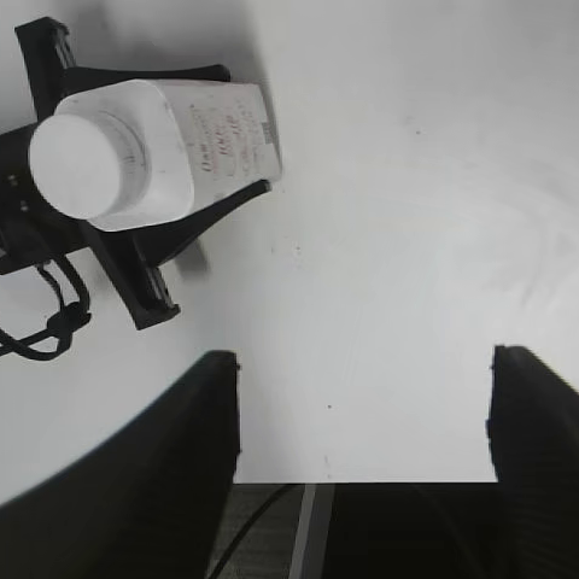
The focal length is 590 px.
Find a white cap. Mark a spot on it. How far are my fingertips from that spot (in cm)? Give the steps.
Where the fingertips would meet: pixel (364, 391), depth ≈ 12.1 cm
White cap: pixel (87, 157), depth ≈ 21.0 cm
Ahead = object depth - fingertip depth = 21.0 - 12.1 = 8.9 cm
Right of the fingertips ≈ -9.8 cm
Down from the fingertips ≈ -6.4 cm
Distance = √(ahead² + right² + down²) = √(8.9² + (-9.8)² + (-6.4)²) = 14.7 cm
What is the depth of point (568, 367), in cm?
32.2
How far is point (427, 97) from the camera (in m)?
0.297
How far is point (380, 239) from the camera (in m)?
0.328
